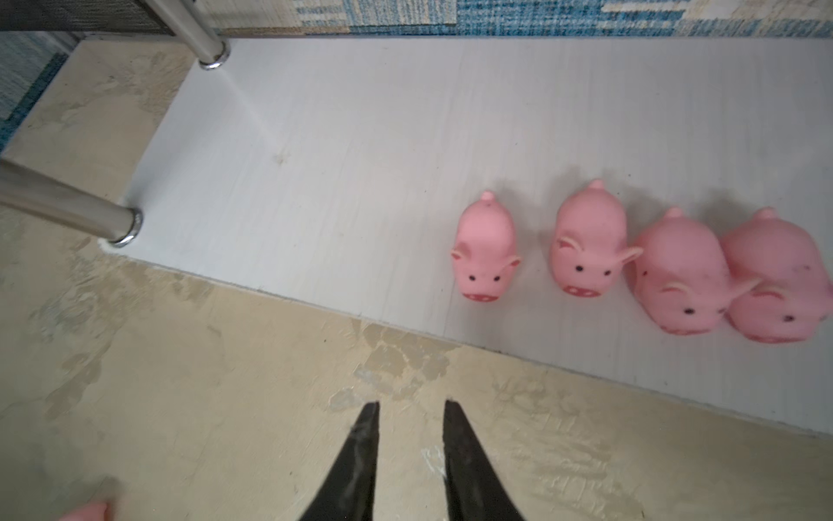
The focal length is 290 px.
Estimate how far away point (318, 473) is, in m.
0.203
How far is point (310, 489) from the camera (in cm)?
20.1
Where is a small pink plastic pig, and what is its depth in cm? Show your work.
Pixel: (484, 254)
Endpoints: (474, 203), (494, 300)
Apparent size = sqrt((494 - 474)^2 + (300 - 203)^2) = 99 px
Actual size: about 4.7 cm
Distance from the camera = focal length * actual size / apparent size = 290 * 4.7 / 99 = 13.8 cm
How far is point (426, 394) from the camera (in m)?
0.207
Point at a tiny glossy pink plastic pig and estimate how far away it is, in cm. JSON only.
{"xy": [591, 252], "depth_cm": 13.1}
